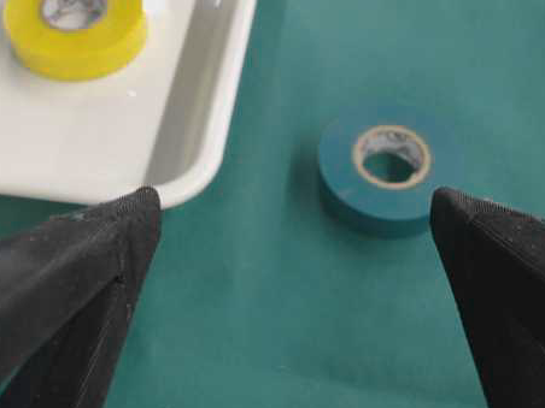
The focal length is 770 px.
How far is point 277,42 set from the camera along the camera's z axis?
17.23 inches

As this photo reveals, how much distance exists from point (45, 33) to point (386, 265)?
8.52 inches

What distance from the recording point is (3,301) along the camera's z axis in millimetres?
97

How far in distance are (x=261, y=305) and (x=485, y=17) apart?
229 millimetres

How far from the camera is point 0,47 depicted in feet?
1.412

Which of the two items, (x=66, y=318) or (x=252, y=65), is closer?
(x=66, y=318)

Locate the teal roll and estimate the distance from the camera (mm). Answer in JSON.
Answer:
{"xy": [343, 184], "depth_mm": 365}

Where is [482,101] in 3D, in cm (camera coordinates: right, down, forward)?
(11.5, -5.6, 41.6)

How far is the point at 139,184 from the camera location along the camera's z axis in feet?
1.260

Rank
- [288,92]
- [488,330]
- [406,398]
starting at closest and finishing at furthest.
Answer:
[488,330], [406,398], [288,92]

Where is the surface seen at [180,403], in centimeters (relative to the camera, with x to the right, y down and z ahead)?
(-3.8, 8.3, 32.5)

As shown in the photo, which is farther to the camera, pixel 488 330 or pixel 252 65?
pixel 252 65

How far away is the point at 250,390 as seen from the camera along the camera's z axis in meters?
0.329

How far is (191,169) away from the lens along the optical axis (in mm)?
337

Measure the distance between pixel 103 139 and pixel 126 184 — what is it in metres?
0.032

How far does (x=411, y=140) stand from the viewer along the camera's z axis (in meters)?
0.380

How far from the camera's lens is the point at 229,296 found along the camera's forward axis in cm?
35.2

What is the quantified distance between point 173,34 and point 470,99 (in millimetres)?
171
